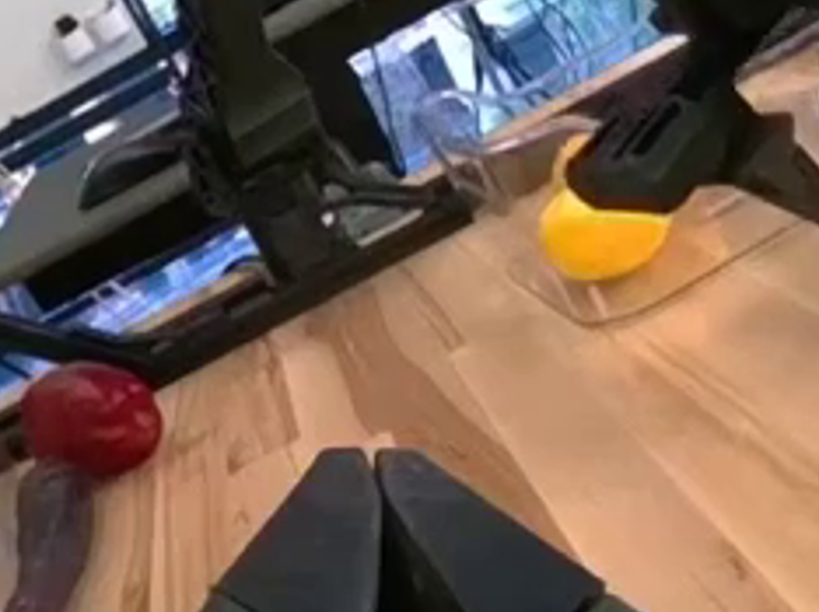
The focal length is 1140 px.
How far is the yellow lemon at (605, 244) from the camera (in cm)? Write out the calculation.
Actual size ≈ 5.5 cm
Edges: (539, 227), (651, 257)
Size in the image = √((651 - 539)² + (257 - 227)²) = 116 px
Distance from the camera = focal length · actual size / size in the image = 1140 · 5.5 / 116 = 54.1 cm
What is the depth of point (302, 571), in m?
0.079
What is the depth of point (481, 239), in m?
0.723
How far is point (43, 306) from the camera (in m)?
1.101
